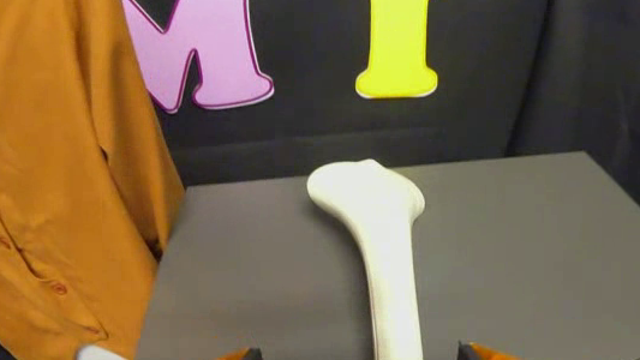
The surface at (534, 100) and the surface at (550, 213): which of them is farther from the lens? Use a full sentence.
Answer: Of the surface at (534, 100) and the surface at (550, 213), the one sitting further away is the surface at (534, 100).
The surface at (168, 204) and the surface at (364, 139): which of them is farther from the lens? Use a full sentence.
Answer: Of the surface at (168, 204) and the surface at (364, 139), the one sitting further away is the surface at (364, 139).
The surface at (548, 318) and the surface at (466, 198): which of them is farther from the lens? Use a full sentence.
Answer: Of the surface at (548, 318) and the surface at (466, 198), the one sitting further away is the surface at (466, 198).
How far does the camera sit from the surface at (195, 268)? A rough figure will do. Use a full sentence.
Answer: The range from the camera to the surface at (195, 268) is 357 mm.
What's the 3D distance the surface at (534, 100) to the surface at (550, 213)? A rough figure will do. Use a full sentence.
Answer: Between the surface at (534, 100) and the surface at (550, 213), the distance is 507 mm.
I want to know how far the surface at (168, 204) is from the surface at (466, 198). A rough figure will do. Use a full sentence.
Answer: The surface at (466, 198) lies at a distance from the surface at (168, 204) of about 322 mm.
